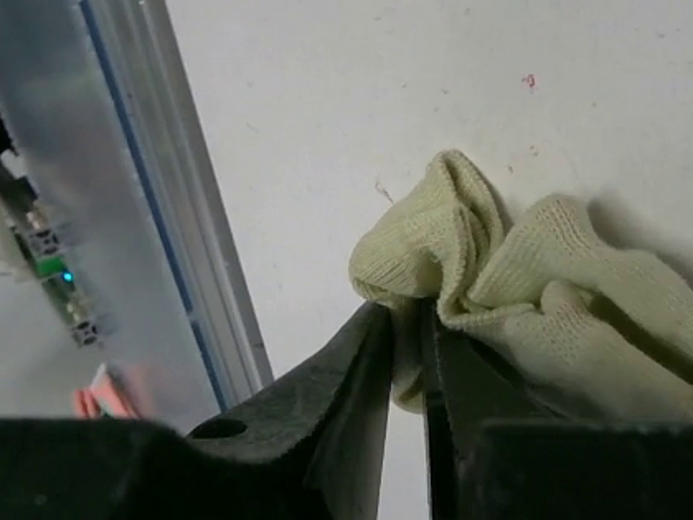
- What's the depth to pixel <322, 68>?
A. 0.071 m B. 0.154 m C. 0.033 m
- B. 0.154 m
- Report the point-to-point distance between pixel <322, 68> and pixel <527, 208>.
A. 0.132 m B. 0.036 m C. 0.252 m D. 0.069 m
- D. 0.069 m
- If you stretched a string from pixel <543, 210> straight to pixel <469, 243>, how long would it be?
- 0.021 m
- Could you figure out which of pixel <632, 218> and pixel <469, 243> is farther away?
A. pixel <632, 218> B. pixel <469, 243>
- B. pixel <469, 243>
- Camera-to-pixel <543, 210> range?
A. 0.065 m B. 0.103 m C. 0.261 m D. 0.164 m
- B. 0.103 m
- Which of these two is further from the camera: pixel <527, 208>, pixel <264, 372>?
A. pixel <527, 208> B. pixel <264, 372>
- B. pixel <264, 372>
- depth from camera for pixel <48, 240>
A. 0.748 m B. 1.249 m
- A. 0.748 m
